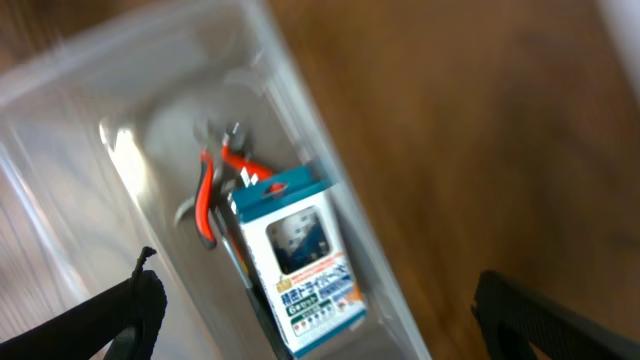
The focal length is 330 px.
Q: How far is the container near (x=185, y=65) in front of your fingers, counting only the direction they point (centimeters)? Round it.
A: 24cm
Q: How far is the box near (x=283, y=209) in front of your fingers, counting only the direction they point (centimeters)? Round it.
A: 16cm
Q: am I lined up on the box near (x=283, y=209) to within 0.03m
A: no
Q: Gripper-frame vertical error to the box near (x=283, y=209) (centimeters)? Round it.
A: 6cm down
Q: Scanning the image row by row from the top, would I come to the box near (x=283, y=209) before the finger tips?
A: yes
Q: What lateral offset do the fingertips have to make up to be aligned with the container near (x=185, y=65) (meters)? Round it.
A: 0.12m left
